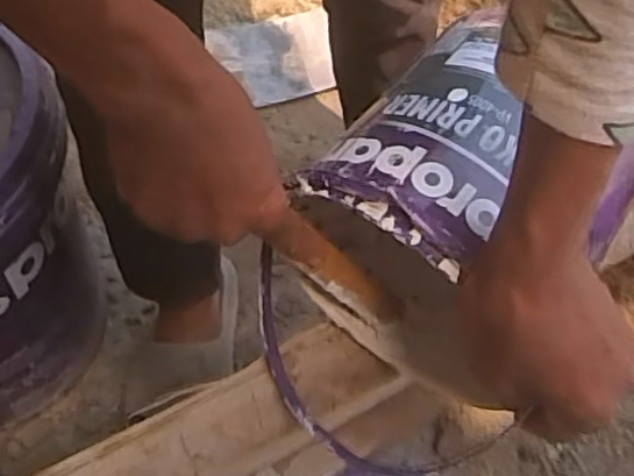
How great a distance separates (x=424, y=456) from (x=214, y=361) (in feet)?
0.781

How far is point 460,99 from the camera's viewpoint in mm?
427

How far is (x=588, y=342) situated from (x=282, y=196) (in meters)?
0.164

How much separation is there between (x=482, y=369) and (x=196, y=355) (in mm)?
449

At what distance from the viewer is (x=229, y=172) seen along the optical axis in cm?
35.2

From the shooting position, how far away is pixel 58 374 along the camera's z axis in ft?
2.457

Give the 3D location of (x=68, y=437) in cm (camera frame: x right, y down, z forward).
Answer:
(-27.4, 21.5, 77.6)

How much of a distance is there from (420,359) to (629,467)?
325 mm

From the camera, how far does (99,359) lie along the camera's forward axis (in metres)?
0.826

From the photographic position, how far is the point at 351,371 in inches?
20.63

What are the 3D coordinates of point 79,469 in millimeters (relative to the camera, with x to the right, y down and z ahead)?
(-156, 150, 467)

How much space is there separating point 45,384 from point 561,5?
65.4 cm

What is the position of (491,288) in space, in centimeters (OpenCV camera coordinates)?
(8.1, 2.3, 34.4)

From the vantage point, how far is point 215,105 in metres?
0.340

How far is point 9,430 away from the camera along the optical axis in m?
0.771

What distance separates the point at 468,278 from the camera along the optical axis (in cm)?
36.4

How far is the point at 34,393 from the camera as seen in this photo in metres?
0.739
